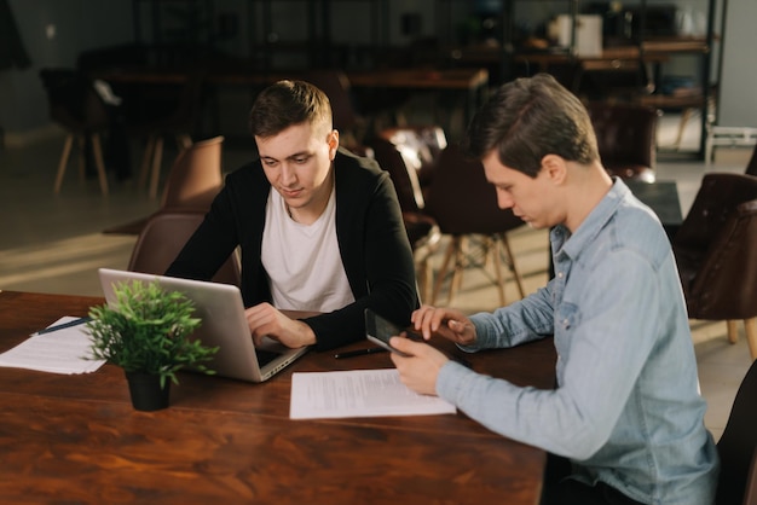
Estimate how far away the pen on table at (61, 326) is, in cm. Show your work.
Edges: (33, 334), (90, 318)
True size ≈ 15.0 cm
Size in pixels = √((90 - 33)² + (334 - 318)²) = 59 px
Focal length ≈ 1000 px
Distance from the camera = focal length · true size / size in pixels = 1000 · 15.0 / 59 = 254.2 cm
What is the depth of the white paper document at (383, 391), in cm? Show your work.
Edges: (289, 413), (455, 407)
True size ≈ 33.7 cm
Size in pixels = √((455 - 289)² + (413 - 407)²) = 166 px
Distance from the camera = focal length · true size / size in pixels = 1000 · 33.7 / 166 = 203.0 cm
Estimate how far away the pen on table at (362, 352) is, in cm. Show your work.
Edges: (333, 357), (383, 348)
True size ≈ 11.7 cm
Size in pixels = √((383 - 333)² + (357 - 348)²) = 51 px
Distance from the camera = focal length · true size / size in pixels = 1000 · 11.7 / 51 = 229.4 cm
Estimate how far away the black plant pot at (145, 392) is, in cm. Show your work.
Edges: (129, 391), (170, 391)
True size ≈ 8.1 cm
Size in pixels = 170 - 129 = 41 px
Distance from the camera = focal length · true size / size in pixels = 1000 · 8.1 / 41 = 197.6 cm
